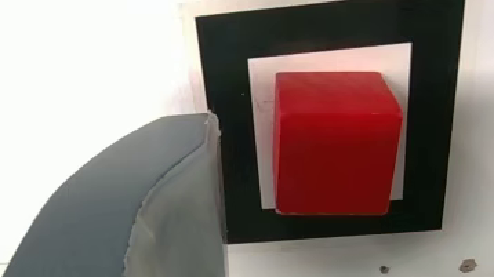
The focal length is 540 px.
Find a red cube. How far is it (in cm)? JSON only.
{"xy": [336, 119], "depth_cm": 17.5}
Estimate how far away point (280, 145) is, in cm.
18.0
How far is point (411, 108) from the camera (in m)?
0.213
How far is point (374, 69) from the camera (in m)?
0.206
